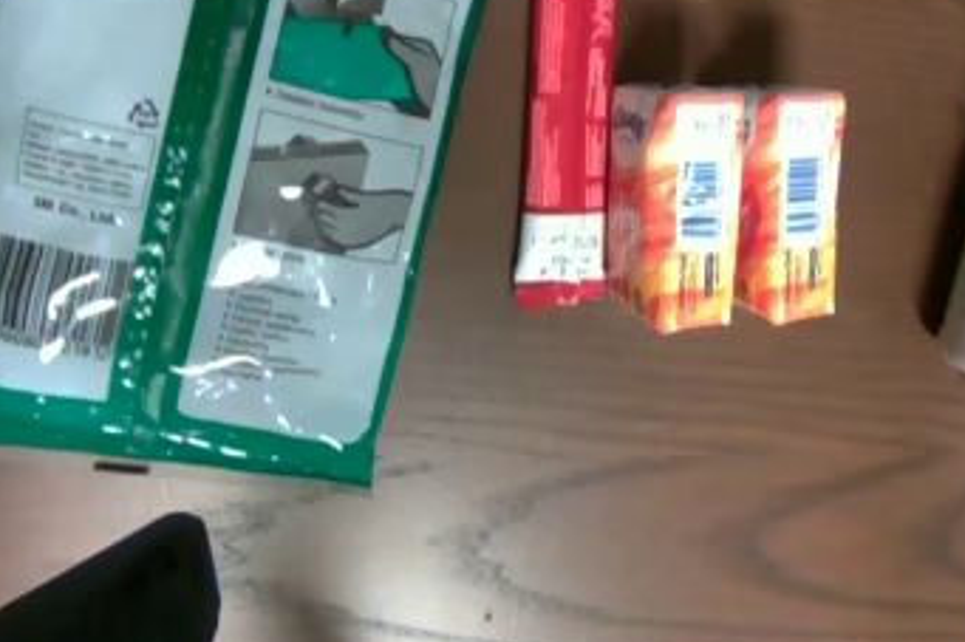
For the next grasp on the barcode near (55, 295), shift left or shift right?
Left

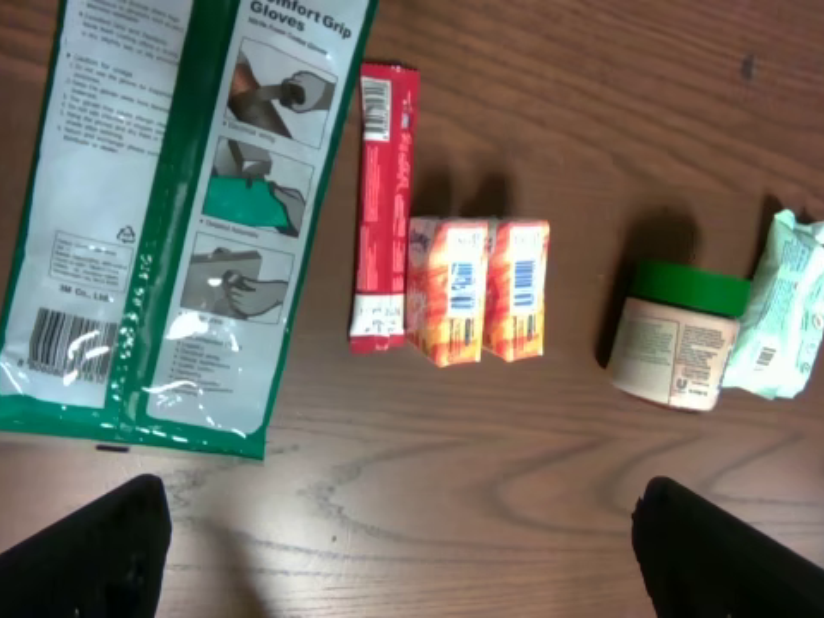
For the next grasp on the barcode near (71, 337), shift left or shift right?
Left

